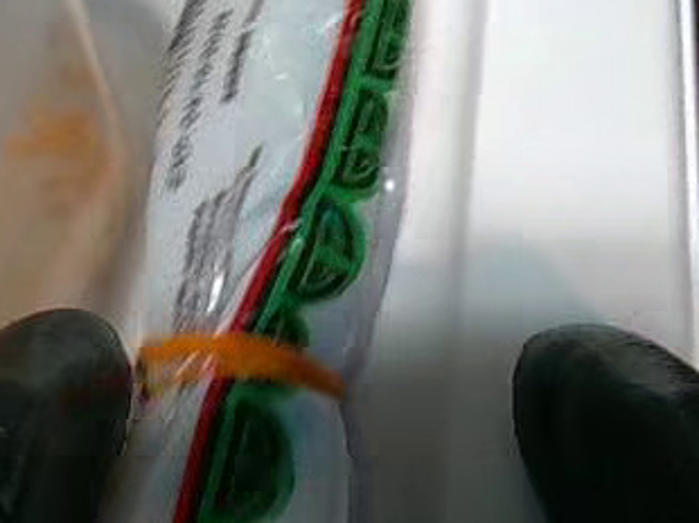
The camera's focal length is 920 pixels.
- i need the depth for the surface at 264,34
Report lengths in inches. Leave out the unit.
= 4.3
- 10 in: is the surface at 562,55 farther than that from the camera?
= no
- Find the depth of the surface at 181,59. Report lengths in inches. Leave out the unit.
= 4.5
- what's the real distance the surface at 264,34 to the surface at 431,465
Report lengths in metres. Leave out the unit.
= 0.054
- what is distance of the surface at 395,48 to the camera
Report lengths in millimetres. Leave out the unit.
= 115
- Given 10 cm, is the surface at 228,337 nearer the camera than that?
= yes
